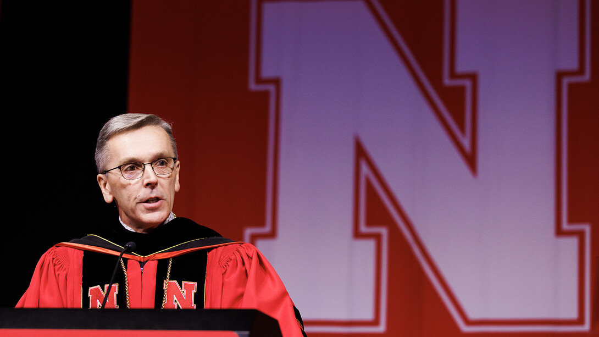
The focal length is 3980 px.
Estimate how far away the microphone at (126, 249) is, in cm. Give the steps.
Opposite edges: (134, 242), (100, 307)
Physical size parallel to the image plane ≈ 14.7 cm
Size in pixels = √((134 − 100)² + (307 − 242)²) = 73 px
Depth = focal length × physical size ÷ size in pixels = 3980 × 14.7 ÷ 73 = 801.5 cm
